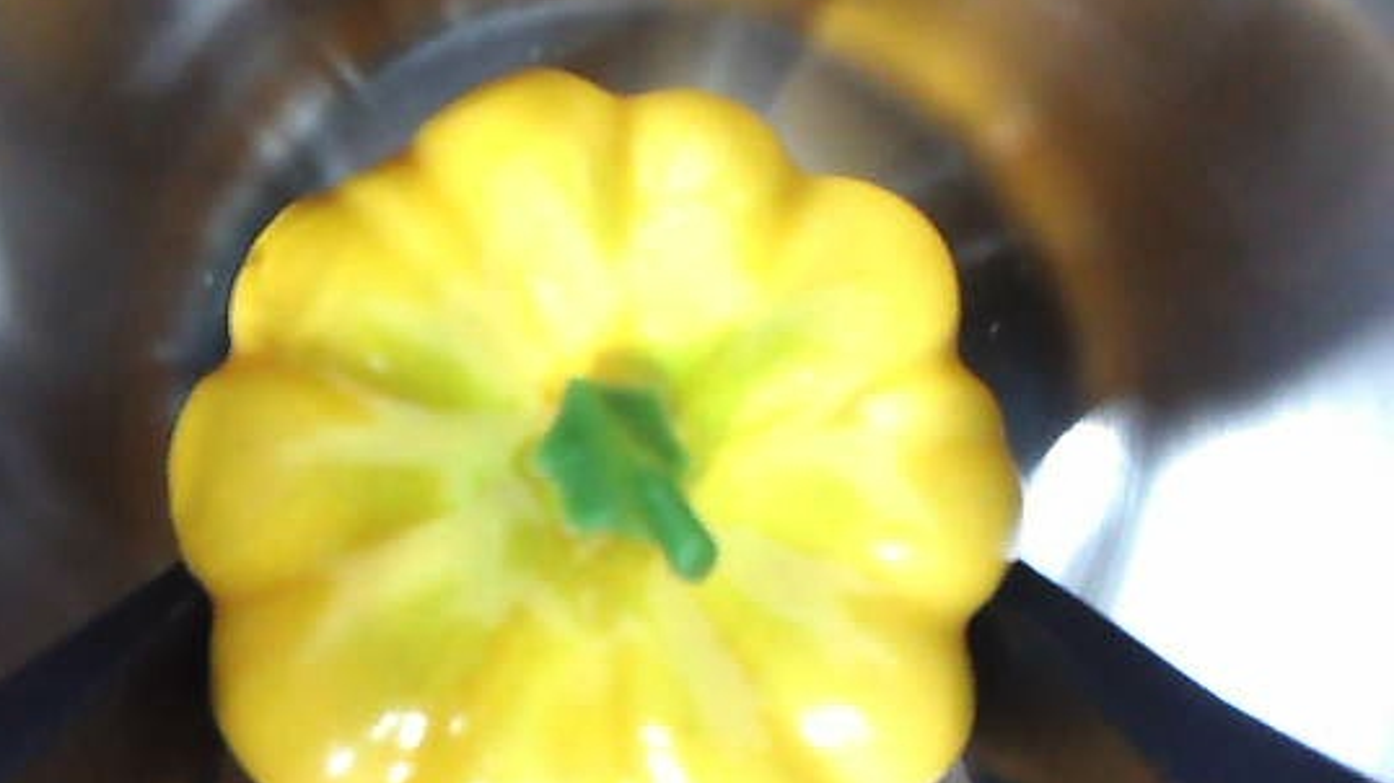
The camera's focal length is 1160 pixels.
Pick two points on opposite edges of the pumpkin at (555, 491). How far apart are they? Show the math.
Real size ≈ 7.1 cm
Opposite edges: (172, 491), (1016, 491)
Size in pixels = 1016 - 172 = 844 px
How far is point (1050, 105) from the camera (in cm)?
14.2
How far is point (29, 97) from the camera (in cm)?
12.7
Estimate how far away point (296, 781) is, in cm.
8.7
